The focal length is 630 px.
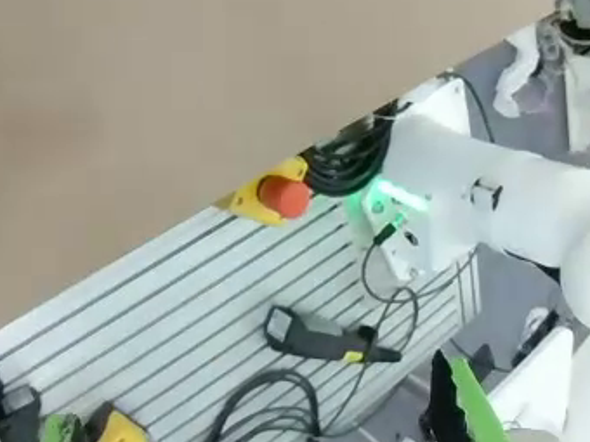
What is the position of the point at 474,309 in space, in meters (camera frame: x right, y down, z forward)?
(0.310, 0.150, 1.046)

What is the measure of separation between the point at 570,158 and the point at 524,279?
616 millimetres

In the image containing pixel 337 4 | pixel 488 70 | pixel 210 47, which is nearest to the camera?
pixel 210 47

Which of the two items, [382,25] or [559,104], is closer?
[382,25]

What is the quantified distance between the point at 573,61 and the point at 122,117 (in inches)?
97.87

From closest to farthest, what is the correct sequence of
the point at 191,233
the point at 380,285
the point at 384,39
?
the point at 384,39 < the point at 191,233 < the point at 380,285

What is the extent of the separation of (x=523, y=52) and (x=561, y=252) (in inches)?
70.05

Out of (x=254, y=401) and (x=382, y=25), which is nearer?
(x=382, y=25)

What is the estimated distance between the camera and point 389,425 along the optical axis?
3.180ft

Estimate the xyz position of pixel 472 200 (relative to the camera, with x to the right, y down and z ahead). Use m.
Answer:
(0.197, -0.023, 0.678)

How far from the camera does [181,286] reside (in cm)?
67.0

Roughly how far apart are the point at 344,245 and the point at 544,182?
26.9 centimetres

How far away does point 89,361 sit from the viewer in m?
0.628

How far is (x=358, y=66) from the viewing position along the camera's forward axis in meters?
0.544

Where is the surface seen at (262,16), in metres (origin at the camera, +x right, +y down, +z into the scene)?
(-0.023, -0.158, 0.469)

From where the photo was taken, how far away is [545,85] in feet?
7.807

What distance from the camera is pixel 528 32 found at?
7.044 ft

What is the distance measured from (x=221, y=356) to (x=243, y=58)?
0.395 metres

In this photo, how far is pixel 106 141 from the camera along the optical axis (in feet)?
1.385

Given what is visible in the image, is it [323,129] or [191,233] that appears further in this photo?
[191,233]

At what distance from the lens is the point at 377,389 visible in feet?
3.041

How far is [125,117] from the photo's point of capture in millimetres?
425

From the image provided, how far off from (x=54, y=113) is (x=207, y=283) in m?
0.337
